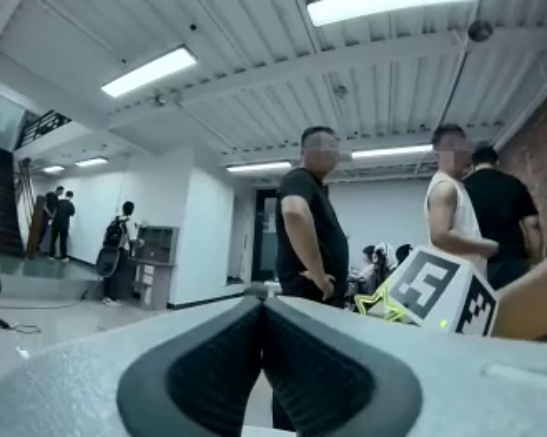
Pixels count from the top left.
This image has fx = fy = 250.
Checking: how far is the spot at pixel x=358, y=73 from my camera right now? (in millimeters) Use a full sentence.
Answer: Along the camera's viewing axis, the spot at pixel x=358, y=73 is 2415 millimeters out.
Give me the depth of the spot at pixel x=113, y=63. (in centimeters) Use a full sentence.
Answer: The distance from the camera to the spot at pixel x=113, y=63 is 215.4 centimeters.
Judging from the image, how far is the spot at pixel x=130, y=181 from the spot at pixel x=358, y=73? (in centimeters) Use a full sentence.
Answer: The spot at pixel x=130, y=181 and the spot at pixel x=358, y=73 sit about 440.2 centimeters from each other.
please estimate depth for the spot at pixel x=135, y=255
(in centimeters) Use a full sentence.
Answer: The spot at pixel x=135, y=255 lies at roughly 418.7 centimeters from the camera.
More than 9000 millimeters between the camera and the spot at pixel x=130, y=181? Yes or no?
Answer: no
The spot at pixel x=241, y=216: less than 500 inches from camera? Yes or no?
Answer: yes
